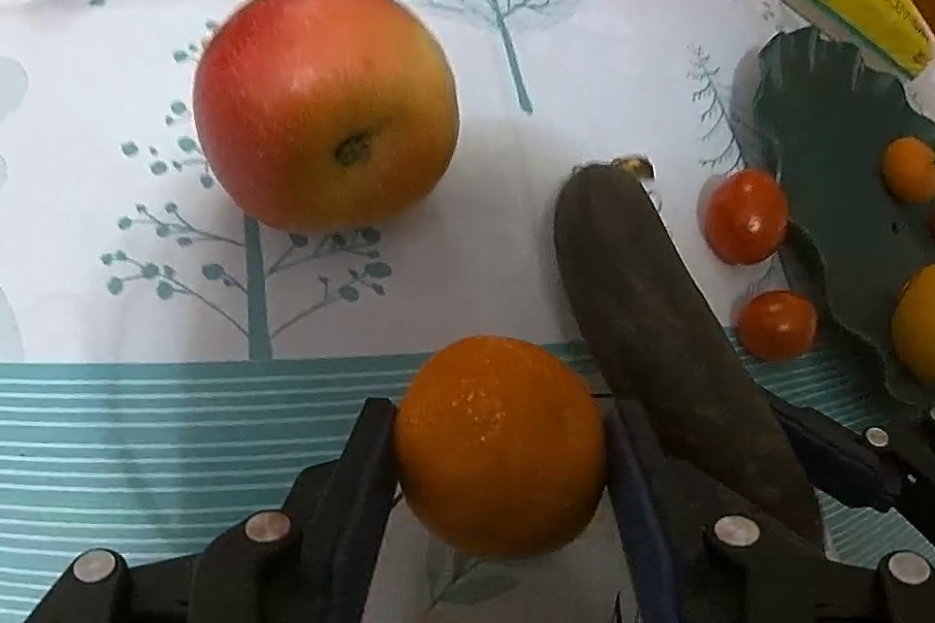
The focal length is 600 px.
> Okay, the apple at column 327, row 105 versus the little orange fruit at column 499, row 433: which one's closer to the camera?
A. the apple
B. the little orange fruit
B
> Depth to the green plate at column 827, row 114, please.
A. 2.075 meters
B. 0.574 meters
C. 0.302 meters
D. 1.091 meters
C
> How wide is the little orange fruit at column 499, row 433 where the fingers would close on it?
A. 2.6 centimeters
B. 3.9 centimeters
B
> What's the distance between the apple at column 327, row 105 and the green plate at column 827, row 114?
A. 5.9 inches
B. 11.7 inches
B
